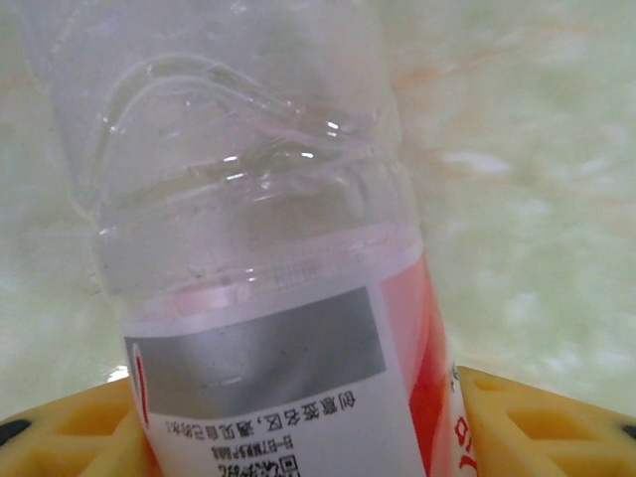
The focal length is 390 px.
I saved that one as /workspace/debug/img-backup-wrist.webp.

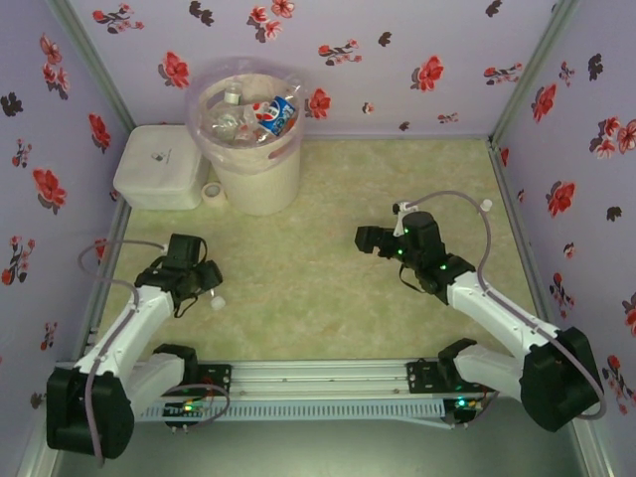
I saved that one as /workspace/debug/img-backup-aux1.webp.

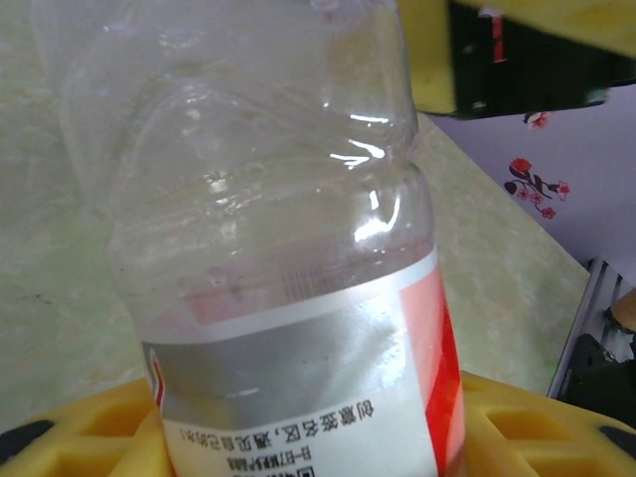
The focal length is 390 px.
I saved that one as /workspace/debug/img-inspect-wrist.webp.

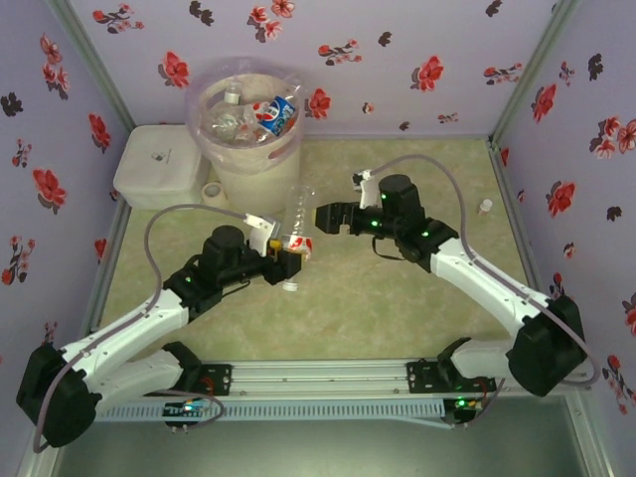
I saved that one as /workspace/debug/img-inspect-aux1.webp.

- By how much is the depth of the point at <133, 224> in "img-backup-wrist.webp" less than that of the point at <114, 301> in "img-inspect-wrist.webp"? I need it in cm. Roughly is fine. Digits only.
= 14
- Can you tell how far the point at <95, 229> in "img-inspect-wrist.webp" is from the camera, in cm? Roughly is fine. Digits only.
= 30
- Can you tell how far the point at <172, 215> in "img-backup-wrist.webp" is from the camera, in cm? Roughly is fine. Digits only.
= 13
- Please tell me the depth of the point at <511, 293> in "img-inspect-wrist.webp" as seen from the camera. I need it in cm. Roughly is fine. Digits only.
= 48
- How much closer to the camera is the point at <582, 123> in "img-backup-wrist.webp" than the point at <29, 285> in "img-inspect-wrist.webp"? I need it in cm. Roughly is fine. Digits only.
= 9
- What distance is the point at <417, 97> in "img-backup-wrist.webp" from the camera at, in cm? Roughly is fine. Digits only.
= 15
